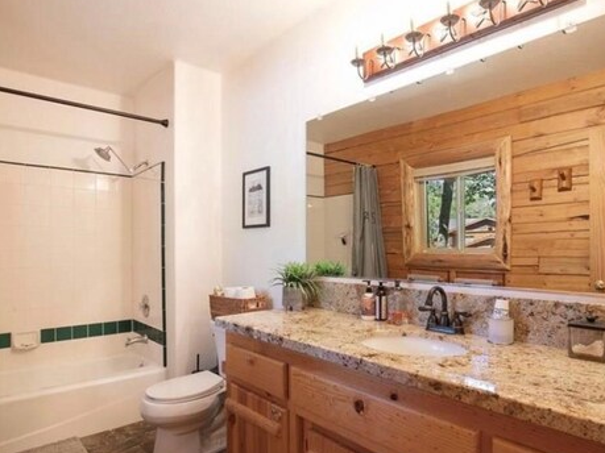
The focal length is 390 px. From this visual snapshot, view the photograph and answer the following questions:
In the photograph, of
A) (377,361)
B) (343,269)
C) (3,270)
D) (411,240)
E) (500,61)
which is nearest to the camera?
(377,361)

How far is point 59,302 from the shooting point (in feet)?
10.3

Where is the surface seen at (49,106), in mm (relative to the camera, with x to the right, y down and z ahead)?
(-1938, -928, 3190)

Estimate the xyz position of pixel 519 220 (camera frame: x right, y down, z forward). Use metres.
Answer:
(0.78, -0.02, 1.33)

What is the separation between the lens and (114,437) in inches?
99.0

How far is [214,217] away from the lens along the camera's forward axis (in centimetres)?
297

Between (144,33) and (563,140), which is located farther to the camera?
(144,33)

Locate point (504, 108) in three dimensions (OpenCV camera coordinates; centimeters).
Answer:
(75, -44, 139)

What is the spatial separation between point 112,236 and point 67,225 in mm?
323

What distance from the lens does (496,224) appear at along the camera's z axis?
1.39 metres

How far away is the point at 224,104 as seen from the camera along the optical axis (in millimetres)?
2990

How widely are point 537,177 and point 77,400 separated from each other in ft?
9.40

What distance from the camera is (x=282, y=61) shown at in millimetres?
2439

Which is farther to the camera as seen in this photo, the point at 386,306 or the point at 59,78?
the point at 59,78

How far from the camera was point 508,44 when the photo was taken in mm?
1396

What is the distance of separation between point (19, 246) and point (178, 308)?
1327 millimetres

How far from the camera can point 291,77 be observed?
7.76ft

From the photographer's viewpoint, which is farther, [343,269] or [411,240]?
[343,269]

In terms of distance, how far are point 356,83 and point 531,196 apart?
106cm

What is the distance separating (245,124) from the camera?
2743 mm

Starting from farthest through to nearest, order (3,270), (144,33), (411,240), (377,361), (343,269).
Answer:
(3,270) → (144,33) → (343,269) → (411,240) → (377,361)

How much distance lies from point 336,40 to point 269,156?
0.79m

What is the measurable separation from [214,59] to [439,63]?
1.75m
